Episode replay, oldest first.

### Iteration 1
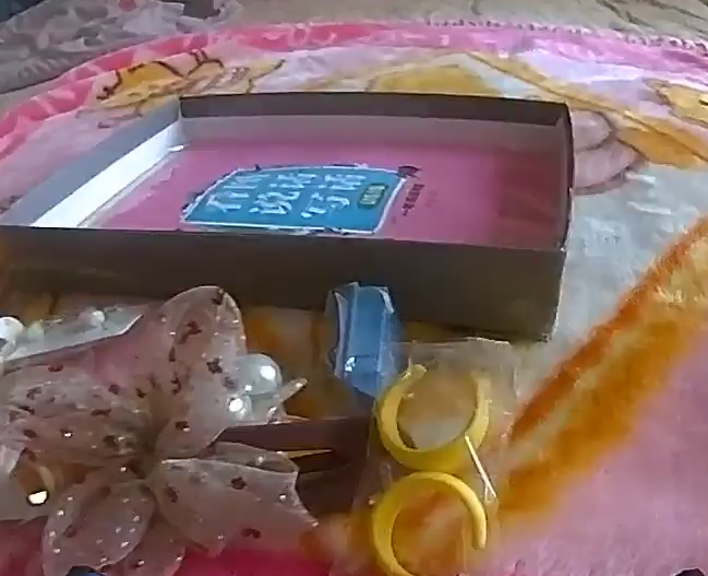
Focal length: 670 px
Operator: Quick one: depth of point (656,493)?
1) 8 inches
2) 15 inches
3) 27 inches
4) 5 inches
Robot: 1
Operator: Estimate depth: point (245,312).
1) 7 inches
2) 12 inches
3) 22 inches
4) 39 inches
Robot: 2
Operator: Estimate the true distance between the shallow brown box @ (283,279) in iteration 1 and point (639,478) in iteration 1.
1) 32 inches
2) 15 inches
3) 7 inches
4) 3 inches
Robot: 3

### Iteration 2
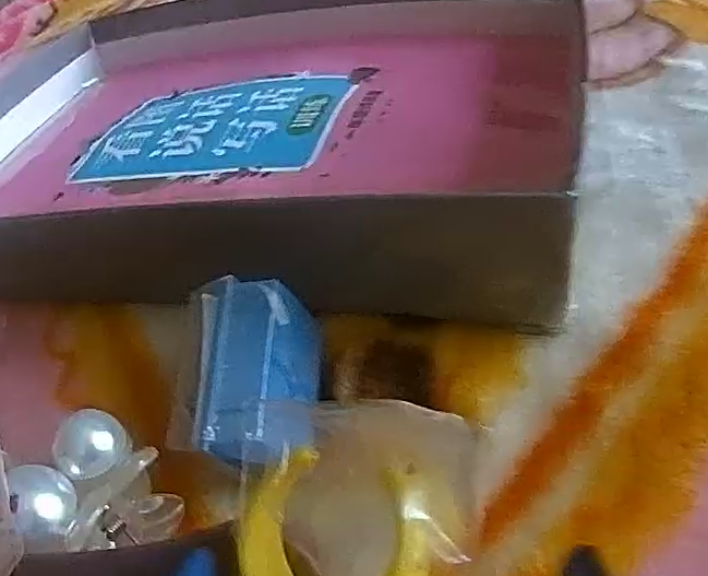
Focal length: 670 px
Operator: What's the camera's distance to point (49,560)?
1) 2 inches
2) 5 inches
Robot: 2
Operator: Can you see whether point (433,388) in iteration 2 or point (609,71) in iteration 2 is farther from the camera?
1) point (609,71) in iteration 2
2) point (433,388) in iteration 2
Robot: 1
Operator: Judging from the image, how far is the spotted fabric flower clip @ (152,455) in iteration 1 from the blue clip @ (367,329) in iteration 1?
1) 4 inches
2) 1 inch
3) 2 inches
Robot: 1
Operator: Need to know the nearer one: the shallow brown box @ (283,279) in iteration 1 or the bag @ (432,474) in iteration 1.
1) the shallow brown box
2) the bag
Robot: 2
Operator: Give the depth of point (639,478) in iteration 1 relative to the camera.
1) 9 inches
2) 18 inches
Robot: 1
